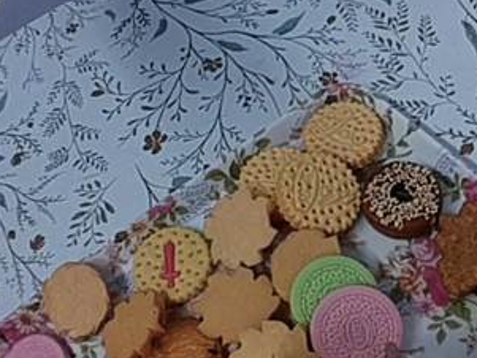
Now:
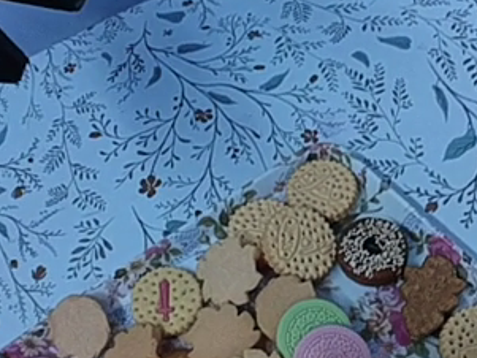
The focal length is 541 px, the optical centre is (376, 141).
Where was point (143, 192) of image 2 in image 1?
[147, 149]
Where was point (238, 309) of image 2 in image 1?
[253, 272]
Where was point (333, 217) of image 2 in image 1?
[356, 163]
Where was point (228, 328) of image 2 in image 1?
[243, 294]
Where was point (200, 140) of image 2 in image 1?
[209, 90]
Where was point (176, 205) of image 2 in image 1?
[183, 160]
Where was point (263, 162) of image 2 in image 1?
[278, 108]
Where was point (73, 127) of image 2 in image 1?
[75, 87]
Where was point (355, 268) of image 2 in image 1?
[383, 218]
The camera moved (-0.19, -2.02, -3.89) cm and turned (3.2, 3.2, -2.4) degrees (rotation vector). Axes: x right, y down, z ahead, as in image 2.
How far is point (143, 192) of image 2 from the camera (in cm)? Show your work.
Match in image 1: (147, 149)
Lens distortion: too large to triangulate
Depth ≈ 36.8 cm
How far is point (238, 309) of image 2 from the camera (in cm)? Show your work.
Match in image 1: (253, 272)
Lens distortion: too large to triangulate
Depth ≈ 30.2 cm
